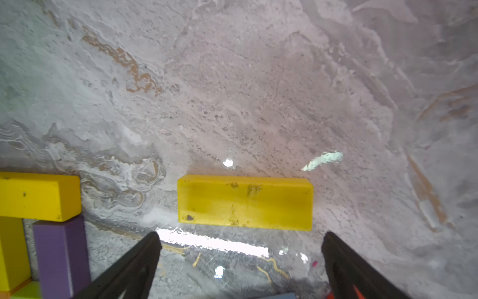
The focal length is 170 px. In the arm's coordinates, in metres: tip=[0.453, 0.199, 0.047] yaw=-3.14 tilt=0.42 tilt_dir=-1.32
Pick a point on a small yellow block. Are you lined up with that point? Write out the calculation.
Small yellow block: at (245, 202)
Where the gripper would land: (243, 225)
Offset right in the image ≈ 0.002 m
Offset up in the image ≈ 0.015 m
Image right, in the arm's axes = (cos(yaw), sin(yaw)) = (cos(-3.14), sin(-3.14)) = (-1.000, -0.002)
Image up, in the arm's axes = (-sin(yaw), cos(yaw)) = (0.002, -1.000)
Move = offset right * image right + offset up * image up = 0.002 * (-1.000, -0.002) + 0.015 * (0.002, -1.000) = (-0.002, -0.015) m
New position = tip + move = (0.453, 0.199) + (-0.002, -0.015) = (0.451, 0.184) m
Distance to move = sqrt((-0.002)^2 + (-0.015)^2) = 0.015 m
Lined up (within 0.02 m)? 0.015 < 0.02, so yes
